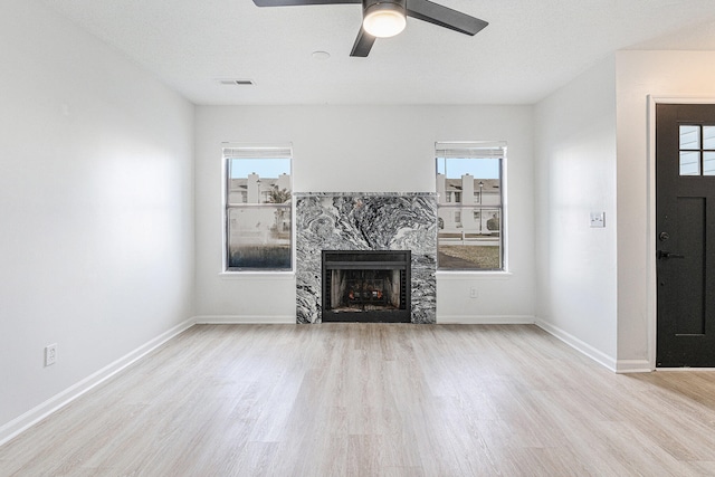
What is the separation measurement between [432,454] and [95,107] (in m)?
3.30

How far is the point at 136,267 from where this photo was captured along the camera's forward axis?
3.54 meters

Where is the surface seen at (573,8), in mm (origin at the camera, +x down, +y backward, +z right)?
(-1512, -2607, 1420)

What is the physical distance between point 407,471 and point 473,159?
12.5 ft

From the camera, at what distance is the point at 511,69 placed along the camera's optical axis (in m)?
3.65

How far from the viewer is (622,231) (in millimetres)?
3250

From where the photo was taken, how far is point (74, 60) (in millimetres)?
2787

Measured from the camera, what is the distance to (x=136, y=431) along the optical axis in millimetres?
2285

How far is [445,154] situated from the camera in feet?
15.8

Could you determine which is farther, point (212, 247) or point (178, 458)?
point (212, 247)

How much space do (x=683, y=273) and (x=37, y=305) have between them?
4.71m

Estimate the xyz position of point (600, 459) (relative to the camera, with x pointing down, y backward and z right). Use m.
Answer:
(1.11, -2.00, 1.22)

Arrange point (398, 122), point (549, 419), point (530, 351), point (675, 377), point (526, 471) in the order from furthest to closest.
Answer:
point (398, 122) > point (530, 351) > point (675, 377) > point (549, 419) > point (526, 471)

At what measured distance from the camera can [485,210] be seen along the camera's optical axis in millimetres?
4910

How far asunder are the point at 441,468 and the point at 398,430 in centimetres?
40

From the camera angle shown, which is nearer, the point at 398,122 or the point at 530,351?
the point at 530,351

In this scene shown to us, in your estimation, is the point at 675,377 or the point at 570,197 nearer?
the point at 675,377

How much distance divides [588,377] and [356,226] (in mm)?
2756

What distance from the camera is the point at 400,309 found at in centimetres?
483

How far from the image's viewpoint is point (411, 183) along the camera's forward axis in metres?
4.80

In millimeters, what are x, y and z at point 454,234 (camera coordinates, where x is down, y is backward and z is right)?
(-56, -4934, 1202)

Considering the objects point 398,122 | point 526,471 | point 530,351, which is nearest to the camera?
point 526,471

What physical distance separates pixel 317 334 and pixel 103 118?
279cm
